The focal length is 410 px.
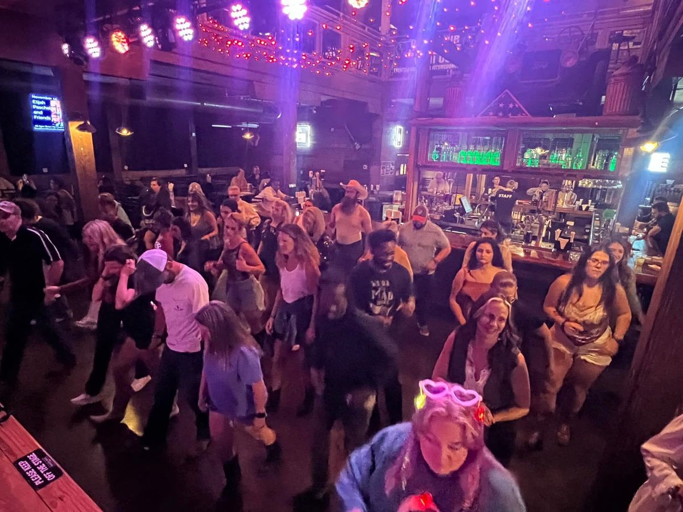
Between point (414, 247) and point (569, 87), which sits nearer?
point (414, 247)

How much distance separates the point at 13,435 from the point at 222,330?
190 centimetres

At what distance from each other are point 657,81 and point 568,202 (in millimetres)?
2301

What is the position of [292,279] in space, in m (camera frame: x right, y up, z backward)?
(-0.39, -0.18, -3.18)

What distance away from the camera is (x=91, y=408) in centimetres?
319

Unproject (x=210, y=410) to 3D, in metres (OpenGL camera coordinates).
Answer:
(-0.85, -1.00, -2.62)

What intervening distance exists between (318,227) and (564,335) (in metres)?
2.22

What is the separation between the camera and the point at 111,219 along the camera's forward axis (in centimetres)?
386

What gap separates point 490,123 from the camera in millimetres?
4938

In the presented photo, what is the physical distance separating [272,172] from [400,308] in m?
7.23

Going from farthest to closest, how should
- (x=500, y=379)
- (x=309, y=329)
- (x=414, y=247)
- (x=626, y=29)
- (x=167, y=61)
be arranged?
(x=626, y=29), (x=167, y=61), (x=414, y=247), (x=309, y=329), (x=500, y=379)

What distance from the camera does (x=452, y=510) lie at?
1.62 m

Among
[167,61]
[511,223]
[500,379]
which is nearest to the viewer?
[500,379]

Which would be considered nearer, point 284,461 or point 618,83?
point 284,461

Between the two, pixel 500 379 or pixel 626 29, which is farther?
pixel 626 29

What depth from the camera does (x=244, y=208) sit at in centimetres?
405

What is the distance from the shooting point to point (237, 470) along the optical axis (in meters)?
2.61

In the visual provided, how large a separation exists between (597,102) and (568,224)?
1.78 meters

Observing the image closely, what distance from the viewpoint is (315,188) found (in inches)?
243

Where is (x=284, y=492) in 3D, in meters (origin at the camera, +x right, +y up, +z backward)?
(-0.35, -1.48, -2.53)

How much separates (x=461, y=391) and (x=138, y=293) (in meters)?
2.33

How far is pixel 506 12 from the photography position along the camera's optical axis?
4.09 m

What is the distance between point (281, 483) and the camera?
2.58m
